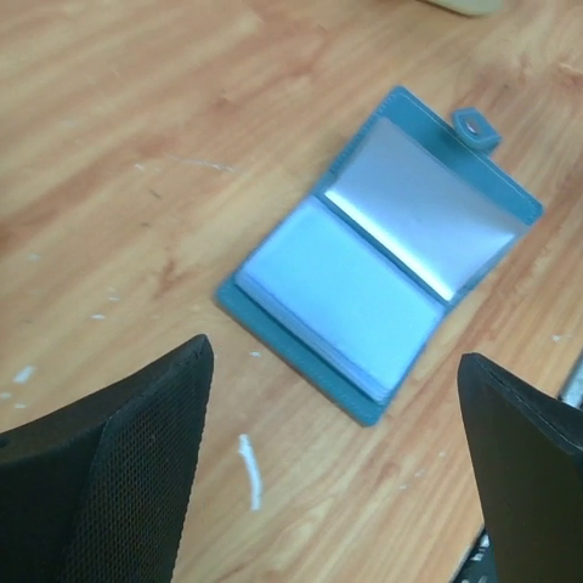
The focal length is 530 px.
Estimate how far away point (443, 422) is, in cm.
28.0
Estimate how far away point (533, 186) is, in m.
0.361
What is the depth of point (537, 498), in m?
0.091
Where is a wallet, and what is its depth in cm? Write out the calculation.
Position in the image: (406, 224)
Edges: (290, 364), (490, 126)
Apparent size = sqrt((490 - 290)**2 + (364 - 126)**2) = 311 px
True size ~ 15.4 cm
Depth = focal length * true size / apparent size = 530 * 15.4 / 311 = 26.2 cm
